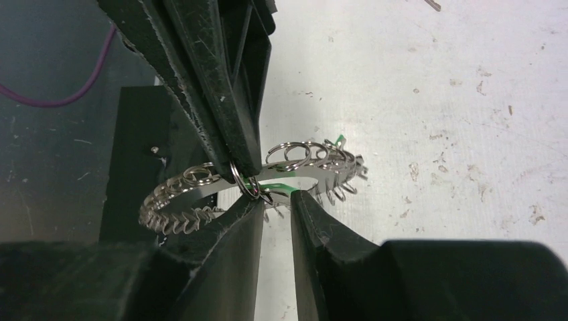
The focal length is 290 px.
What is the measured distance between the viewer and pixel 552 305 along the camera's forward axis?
3.0cm

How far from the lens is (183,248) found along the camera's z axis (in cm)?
7.4

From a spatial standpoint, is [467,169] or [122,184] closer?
[467,169]

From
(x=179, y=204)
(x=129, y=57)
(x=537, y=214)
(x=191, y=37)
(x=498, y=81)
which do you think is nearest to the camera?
(x=191, y=37)

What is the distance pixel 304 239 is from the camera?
0.347 feet

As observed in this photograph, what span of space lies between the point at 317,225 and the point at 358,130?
271 mm

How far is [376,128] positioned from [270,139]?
128 millimetres

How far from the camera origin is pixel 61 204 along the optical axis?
34.9 centimetres

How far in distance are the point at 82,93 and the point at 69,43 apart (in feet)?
0.30

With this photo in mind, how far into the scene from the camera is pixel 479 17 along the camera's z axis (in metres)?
0.37

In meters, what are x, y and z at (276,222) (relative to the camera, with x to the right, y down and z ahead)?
(-0.006, 0.070, 0.326)

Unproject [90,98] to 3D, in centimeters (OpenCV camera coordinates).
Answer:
(-25.5, -8.2, 38.3)

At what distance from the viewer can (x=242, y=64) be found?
140mm

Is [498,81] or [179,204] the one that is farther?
[498,81]

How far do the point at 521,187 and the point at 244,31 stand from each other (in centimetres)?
35.0

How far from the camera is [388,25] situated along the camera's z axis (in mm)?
378

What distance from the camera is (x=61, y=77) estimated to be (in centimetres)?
39.4

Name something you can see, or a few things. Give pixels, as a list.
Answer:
- scalloped keyring [195, 189]
